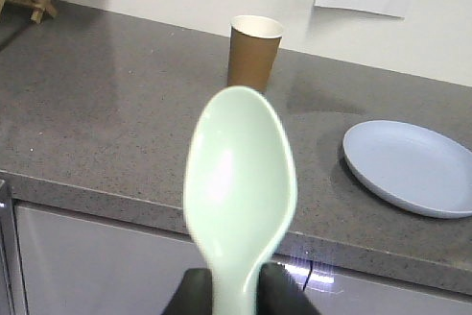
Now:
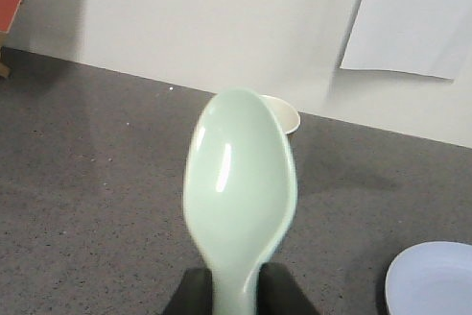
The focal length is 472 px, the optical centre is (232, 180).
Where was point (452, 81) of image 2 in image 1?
[402, 18]
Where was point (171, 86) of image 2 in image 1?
[182, 29]
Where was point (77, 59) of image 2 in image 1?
[106, 7]
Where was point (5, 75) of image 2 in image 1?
[54, 16]
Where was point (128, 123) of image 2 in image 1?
[151, 50]
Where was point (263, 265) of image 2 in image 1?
on the gripper
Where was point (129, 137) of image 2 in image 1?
[153, 59]
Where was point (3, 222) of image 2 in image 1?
[74, 102]
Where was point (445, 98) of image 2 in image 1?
[397, 34]
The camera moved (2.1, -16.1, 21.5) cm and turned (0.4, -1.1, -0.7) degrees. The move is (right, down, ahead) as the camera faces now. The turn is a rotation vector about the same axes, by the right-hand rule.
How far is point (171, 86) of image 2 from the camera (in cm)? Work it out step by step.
Match in image 1: (182, 29)
Lens distortion: small
Without the rotation = (182, 29) rotated by (-0.4, 1.1, 0.7) degrees = (193, 32)
Disparity in y = 32 - 86 = -54 px
Pixels from centre = 32 - 180 = -148 px
Depth = (focal length · move down - pixels from centre · move ahead) / disparity = (472 · (-16.1) - (-148) · 21.5) / (-54) = (-7599.2 - (-3182)) / (-54) = -4417.2 / (-54) = 81.8 cm
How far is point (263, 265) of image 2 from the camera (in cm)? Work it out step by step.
Match in image 1: it moves with the camera, so can't triangulate
Depth by eye ≈ 11.9 cm
